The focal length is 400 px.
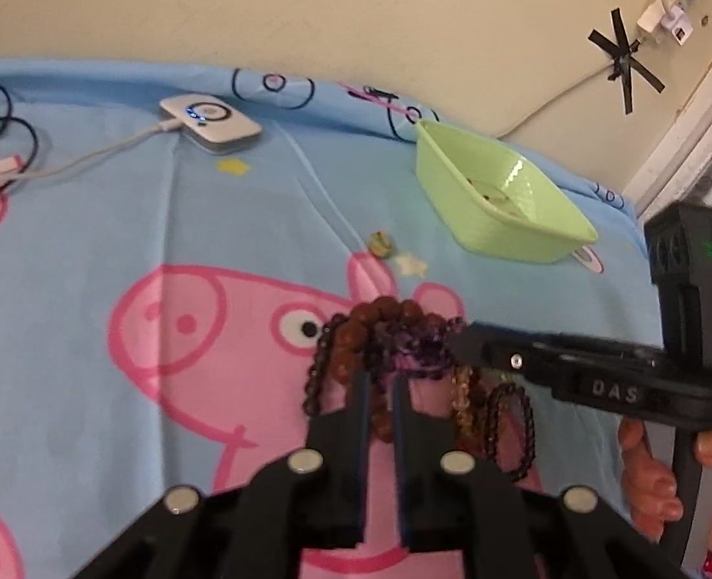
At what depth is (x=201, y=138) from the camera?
0.284m

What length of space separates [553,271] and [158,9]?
45.9cm

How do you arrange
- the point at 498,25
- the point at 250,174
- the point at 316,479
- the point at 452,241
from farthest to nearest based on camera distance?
the point at 498,25 > the point at 452,241 > the point at 250,174 > the point at 316,479

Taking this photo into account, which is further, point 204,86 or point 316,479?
point 204,86

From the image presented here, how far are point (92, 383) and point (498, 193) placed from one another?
1.439 feet

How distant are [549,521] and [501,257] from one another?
0.298m

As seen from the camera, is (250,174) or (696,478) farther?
(250,174)

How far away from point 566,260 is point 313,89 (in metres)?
0.320

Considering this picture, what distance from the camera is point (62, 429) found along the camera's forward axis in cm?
12.5

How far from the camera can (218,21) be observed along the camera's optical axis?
11.54 inches

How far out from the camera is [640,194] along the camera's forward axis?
0.633 meters

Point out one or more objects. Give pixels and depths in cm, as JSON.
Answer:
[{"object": "small green trinket", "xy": [381, 241], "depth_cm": 27.4}, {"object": "light green tray", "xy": [527, 236], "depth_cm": 30.7}, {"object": "blue cartoon-pig sheet", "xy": [82, 220], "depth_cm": 19.8}, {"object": "small white charger", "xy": [211, 124], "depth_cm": 29.3}]

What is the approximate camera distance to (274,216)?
10.35 inches

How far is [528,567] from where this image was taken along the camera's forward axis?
0.155ft

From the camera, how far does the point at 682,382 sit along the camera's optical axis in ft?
0.364

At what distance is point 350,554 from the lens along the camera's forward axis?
139mm

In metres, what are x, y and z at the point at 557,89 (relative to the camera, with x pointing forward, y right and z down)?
(0.448, 0.274, -0.278)

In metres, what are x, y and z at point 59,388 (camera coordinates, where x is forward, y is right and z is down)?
(0.136, -0.132, 0.042)
